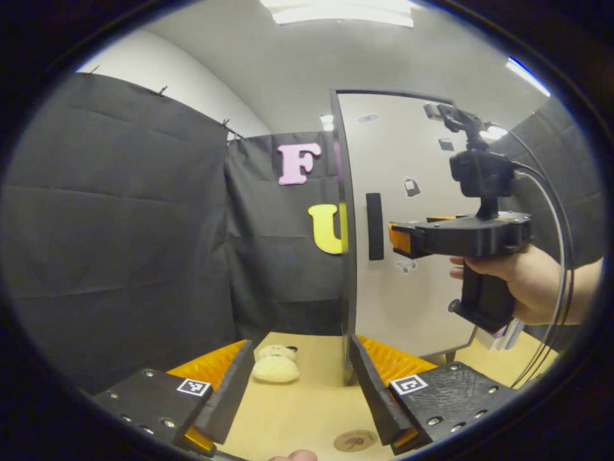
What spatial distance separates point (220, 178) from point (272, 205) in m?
0.365

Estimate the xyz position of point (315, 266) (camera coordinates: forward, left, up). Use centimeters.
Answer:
(100.9, -4.4, -20.2)

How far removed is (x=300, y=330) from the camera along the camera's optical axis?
999 mm

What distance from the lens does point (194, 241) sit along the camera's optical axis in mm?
861

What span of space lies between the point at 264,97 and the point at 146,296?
2649mm

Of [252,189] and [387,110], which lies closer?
[387,110]

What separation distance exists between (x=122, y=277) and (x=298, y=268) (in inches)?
31.95

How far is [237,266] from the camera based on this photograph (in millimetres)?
1049

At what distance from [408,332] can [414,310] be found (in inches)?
2.86

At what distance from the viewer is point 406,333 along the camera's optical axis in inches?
16.52

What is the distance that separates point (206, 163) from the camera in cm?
96.7

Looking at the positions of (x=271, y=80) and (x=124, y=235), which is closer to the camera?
(x=124, y=235)

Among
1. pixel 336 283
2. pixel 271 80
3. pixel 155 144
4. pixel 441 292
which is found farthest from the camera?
pixel 271 80

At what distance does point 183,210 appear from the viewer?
0.817 meters

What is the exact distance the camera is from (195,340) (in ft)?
2.420

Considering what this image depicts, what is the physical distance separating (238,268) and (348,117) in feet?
3.133

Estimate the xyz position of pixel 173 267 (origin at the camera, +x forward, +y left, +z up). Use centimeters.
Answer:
(72.8, 57.1, -17.8)

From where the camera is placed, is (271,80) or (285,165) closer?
(285,165)

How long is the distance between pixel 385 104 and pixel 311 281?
3.009 feet

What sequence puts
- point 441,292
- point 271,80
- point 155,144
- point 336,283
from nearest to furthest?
point 441,292 < point 155,144 < point 336,283 < point 271,80

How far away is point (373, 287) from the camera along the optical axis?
1.427 ft

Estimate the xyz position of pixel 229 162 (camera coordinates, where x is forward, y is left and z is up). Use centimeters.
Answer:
(110.0, 45.8, 46.1)

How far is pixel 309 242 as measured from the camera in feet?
3.352
